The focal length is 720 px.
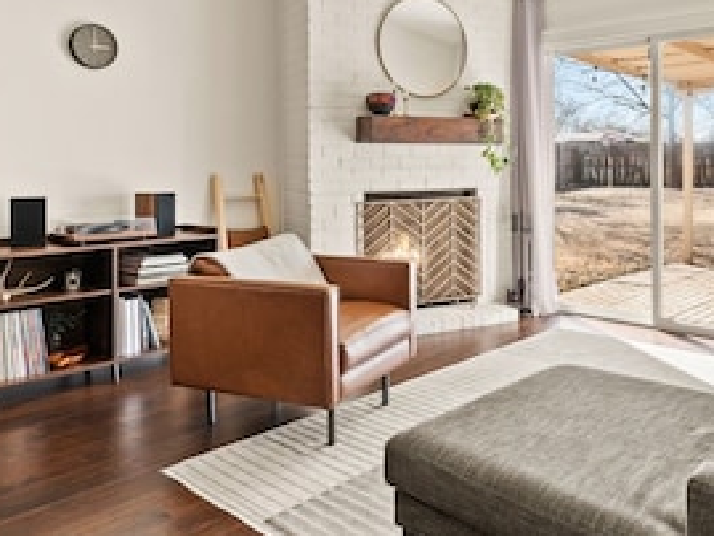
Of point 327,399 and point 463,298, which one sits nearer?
point 327,399

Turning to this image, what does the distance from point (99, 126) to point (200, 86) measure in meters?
0.67

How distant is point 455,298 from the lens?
512 cm

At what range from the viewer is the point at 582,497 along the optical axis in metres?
1.60

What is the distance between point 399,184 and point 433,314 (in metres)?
0.90

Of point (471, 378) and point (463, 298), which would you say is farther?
point (463, 298)

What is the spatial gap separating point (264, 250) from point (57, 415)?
1.15 m

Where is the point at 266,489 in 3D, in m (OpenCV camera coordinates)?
(-0.29, 0.74, 2.66)

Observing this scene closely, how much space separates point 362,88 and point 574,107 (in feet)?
5.37

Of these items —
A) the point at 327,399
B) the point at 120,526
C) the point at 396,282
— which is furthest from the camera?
the point at 396,282

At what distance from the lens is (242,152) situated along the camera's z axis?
15.6 ft

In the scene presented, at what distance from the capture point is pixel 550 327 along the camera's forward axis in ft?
16.0

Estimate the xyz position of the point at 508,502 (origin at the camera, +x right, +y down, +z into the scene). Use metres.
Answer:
(0.35, 0.52, 1.69)

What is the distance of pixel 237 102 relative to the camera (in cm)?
468

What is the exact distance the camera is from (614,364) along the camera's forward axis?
3.95m

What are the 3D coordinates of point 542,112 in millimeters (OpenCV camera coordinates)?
(1396, -1157, 5142)

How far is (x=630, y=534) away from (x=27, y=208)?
10.5 ft

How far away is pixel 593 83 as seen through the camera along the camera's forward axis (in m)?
4.99

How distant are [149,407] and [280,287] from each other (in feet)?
3.37

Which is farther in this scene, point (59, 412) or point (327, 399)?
point (59, 412)

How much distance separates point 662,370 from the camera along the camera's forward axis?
3.83m

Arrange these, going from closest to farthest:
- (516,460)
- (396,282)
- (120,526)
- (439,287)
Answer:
1. (516,460)
2. (120,526)
3. (396,282)
4. (439,287)

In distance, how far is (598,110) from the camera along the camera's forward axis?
4987 mm
